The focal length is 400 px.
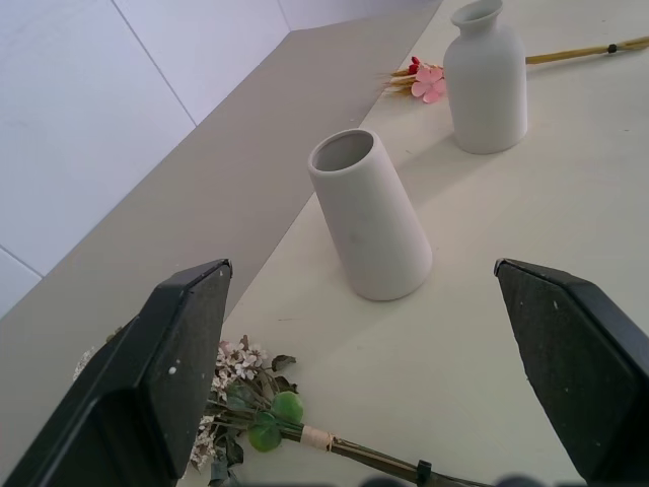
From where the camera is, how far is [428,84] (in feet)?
1.778

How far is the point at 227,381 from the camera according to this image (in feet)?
0.990

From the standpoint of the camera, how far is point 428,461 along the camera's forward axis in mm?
257

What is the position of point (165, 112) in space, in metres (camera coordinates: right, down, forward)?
(-0.299, -0.254, 0.751)

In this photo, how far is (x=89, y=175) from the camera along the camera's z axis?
655mm

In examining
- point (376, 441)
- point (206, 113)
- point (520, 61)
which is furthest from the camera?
point (206, 113)

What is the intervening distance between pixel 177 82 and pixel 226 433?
0.686 m

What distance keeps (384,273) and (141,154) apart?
582 mm

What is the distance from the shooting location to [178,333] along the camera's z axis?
0.069 metres

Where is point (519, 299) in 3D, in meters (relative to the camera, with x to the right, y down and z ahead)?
(0.045, 0.012, 0.091)

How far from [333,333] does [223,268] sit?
267 millimetres

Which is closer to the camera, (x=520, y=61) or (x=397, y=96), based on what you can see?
(x=520, y=61)

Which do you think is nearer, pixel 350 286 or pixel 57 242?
pixel 350 286

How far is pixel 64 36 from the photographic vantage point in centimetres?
59.6

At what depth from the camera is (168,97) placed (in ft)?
2.464

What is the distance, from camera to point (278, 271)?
430mm

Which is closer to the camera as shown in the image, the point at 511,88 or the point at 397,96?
the point at 511,88

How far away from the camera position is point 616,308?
7.1cm

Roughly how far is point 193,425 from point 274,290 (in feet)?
1.115

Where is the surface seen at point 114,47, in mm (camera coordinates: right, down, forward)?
(-348, -330, 655)

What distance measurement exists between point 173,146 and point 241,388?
0.608 m

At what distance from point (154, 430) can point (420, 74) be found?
571mm

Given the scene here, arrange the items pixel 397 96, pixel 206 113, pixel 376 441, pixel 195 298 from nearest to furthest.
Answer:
1. pixel 195 298
2. pixel 376 441
3. pixel 397 96
4. pixel 206 113
